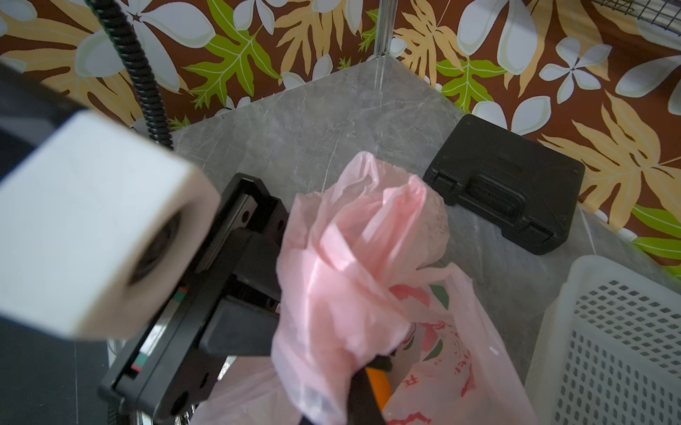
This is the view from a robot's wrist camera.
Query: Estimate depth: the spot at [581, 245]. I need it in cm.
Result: ~42.3 cm.
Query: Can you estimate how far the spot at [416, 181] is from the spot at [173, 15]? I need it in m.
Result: ~0.620 m.
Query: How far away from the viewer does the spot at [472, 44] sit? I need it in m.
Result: ~0.547 m.
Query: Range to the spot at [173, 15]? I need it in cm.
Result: ~46.7 cm.
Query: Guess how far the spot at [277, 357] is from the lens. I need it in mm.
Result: ~69 mm.
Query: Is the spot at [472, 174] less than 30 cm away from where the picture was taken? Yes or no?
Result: No.
